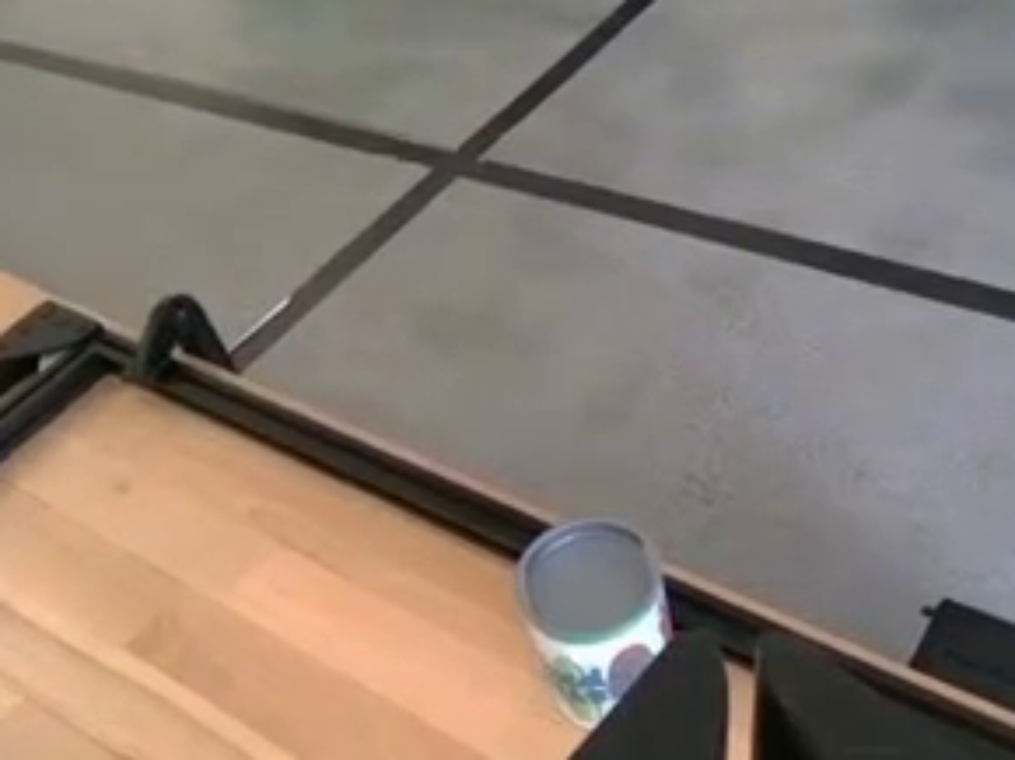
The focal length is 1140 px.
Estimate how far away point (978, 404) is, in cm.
179.9
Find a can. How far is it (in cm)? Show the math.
Location: (593, 576)
Edges: (532, 640), (664, 596)
Apparent size = sqrt((664 - 532)^2 + (640 - 596)^2) = 139 px
Actual size: about 6.1 cm
Depth = focal length * actual size / apparent size = 1140 * 6.1 / 139 = 50.0 cm
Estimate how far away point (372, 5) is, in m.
3.01
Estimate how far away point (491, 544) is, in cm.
61.5
